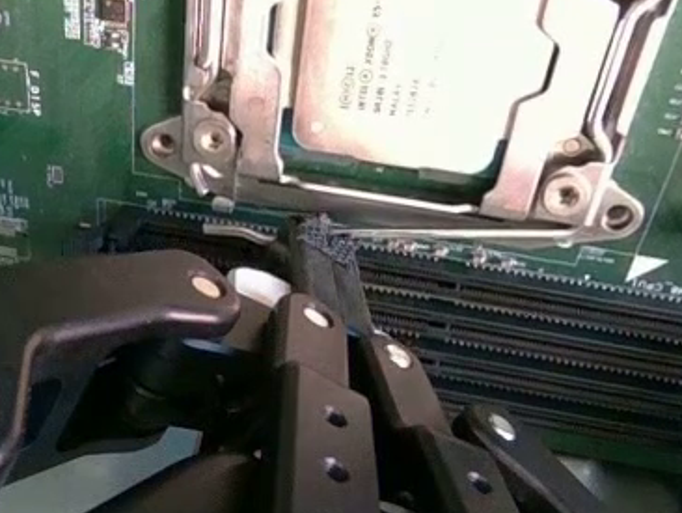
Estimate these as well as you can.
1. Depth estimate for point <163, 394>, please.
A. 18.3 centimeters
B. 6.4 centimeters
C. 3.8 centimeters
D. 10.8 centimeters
D
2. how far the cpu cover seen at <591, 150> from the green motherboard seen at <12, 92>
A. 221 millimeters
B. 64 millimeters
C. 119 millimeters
C
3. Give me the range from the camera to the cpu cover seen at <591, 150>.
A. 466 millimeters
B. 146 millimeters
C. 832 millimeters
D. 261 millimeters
B
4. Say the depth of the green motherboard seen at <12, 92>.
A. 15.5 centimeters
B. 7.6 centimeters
A
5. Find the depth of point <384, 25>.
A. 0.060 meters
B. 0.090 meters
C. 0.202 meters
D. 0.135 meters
D
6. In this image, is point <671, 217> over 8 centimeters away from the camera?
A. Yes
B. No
A
